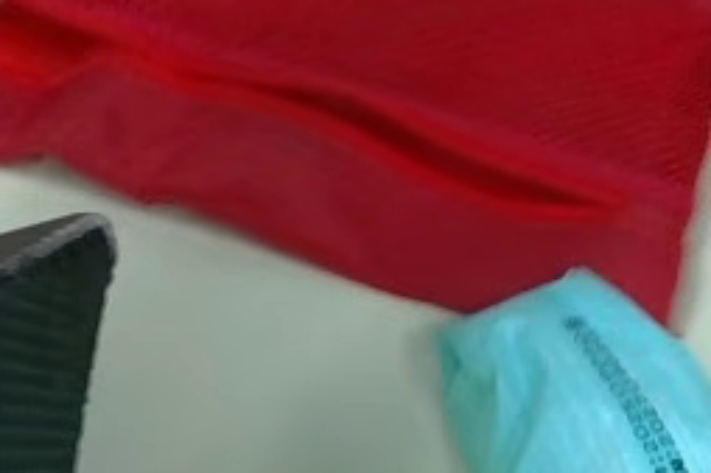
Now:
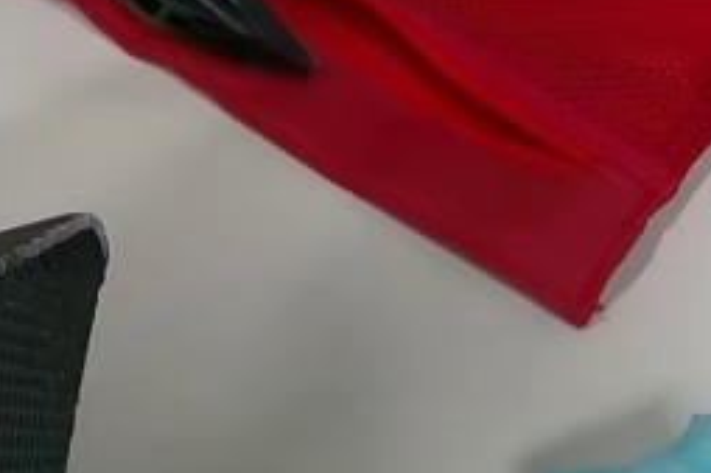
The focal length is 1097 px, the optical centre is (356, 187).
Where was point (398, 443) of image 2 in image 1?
[279, 343]
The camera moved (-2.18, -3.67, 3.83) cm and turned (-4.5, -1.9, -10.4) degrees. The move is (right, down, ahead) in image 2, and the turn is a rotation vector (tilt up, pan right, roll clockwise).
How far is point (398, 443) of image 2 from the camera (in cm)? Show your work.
Same point in image 1: (279, 343)
Lens distortion: small
With the camera's turn undone = (279, 343) rotated by (4.5, 1.9, 10.4) degrees = (297, 243)
Disparity in y = 243 - 443 = -200 px
Pixels from centre = 243 - 187 = 56 px
Depth = (focal length × move down - pixels from centre × move ahead) / disparity = (1097 × (-3.67) - 56 × 3.83) / (-200) = (-4025.99 - 214.48) / (-200) = -4240.47 / (-200) = 21.2 cm
